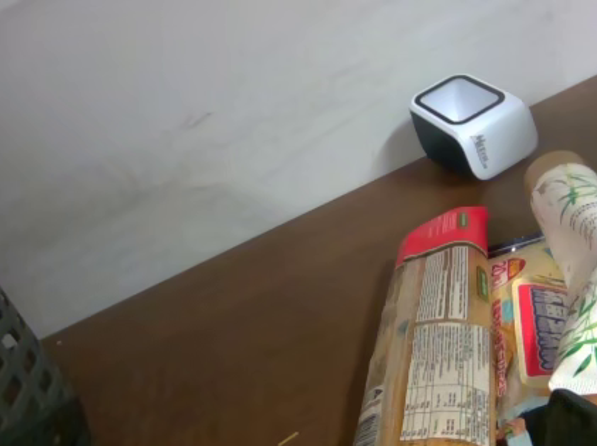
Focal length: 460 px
### How big is the sideways gap from the hand to the scanner near (472, 126), and which way? Report lengths in inches. A rough figure will do. Answer in JSON. Positive means right.
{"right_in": 6}

### What distance is the scanner near (472, 126) from the camera at? Report lengths in inches. A rough figure will do. Answer in JSON.
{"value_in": 19}

